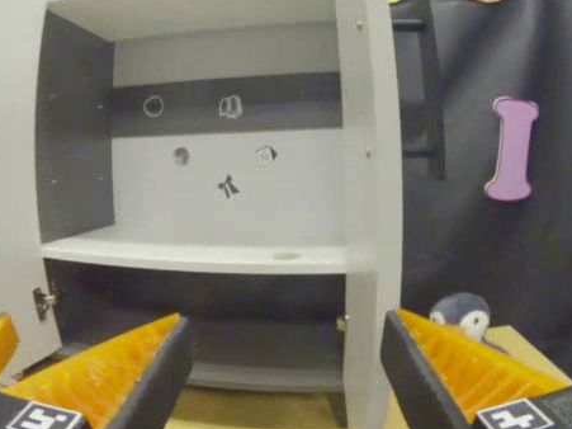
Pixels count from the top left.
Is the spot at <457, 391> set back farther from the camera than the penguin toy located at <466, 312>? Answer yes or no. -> no
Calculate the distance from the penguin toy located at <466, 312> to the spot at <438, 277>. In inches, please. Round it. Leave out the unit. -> 14
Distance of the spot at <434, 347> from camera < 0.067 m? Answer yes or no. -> no
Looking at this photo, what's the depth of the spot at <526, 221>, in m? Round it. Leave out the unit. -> 0.93
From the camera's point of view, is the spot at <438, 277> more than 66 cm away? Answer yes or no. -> yes
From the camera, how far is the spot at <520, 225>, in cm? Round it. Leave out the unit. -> 94
